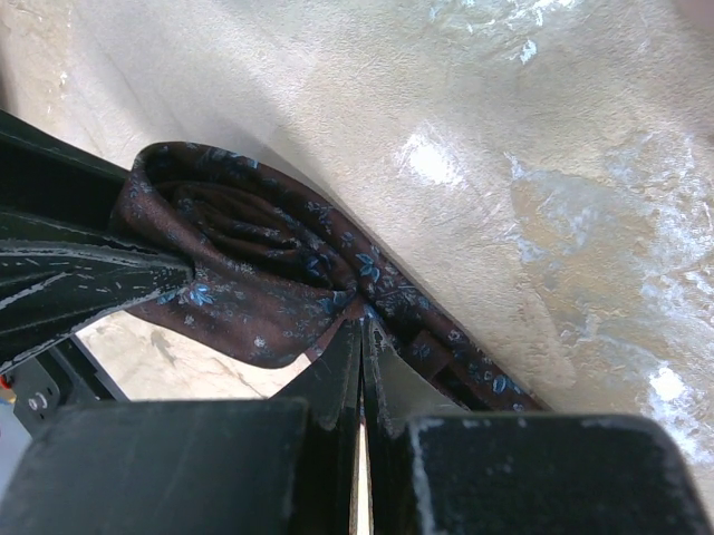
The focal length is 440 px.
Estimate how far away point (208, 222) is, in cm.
14.0
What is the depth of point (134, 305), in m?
0.155
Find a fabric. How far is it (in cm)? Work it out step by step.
Pixel: (286, 268)
Endpoints: (117, 205), (499, 368)
Size in pixels = sqrt((499 - 117)**2 + (368 - 205)**2) = 415 px
Actual size ~ 13.2 cm
Distance from the camera = focal length * actual size / size in pixels = 440 * 13.2 / 415 = 14.0 cm
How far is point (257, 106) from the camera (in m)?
0.167
